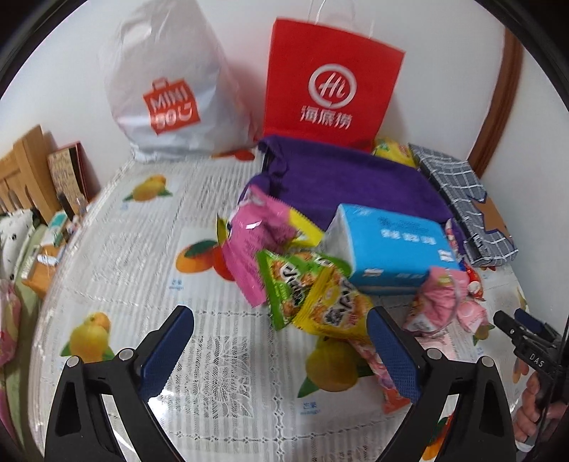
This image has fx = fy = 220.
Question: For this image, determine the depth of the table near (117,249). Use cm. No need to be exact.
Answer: 22 cm

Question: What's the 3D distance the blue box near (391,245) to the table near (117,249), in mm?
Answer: 314 mm

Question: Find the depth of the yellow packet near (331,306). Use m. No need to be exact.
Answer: 0.17 m

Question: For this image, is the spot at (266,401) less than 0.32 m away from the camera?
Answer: yes

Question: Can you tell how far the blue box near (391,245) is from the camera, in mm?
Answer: 196 mm

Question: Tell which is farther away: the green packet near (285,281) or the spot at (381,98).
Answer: the spot at (381,98)

